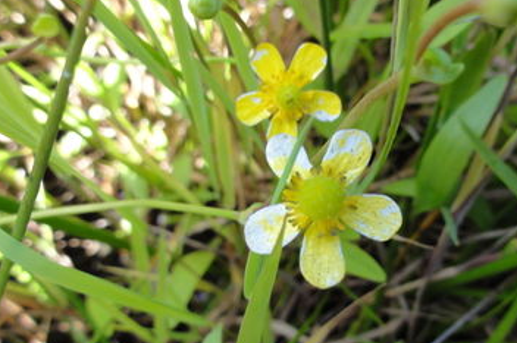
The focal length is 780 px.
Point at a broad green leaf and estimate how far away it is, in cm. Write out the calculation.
Pixel: (454, 147)
Opposite edges: (417, 208), (501, 75)
Span in pixels = √((501 − 417)² + (208 − 75)²) = 157 px
True span ≈ 1.9 cm
Depth = focal length × true span / span in pixels = 780 × 1.9 / 157 = 9.4 cm
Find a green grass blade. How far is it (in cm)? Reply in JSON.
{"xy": [507, 176], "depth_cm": 8.9}
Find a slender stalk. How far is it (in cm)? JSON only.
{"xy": [127, 205], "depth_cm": 8.6}
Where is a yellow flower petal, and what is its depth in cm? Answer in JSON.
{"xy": [372, 216], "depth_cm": 8.2}
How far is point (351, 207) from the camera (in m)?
0.083
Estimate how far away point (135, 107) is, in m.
0.125
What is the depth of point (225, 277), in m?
0.116
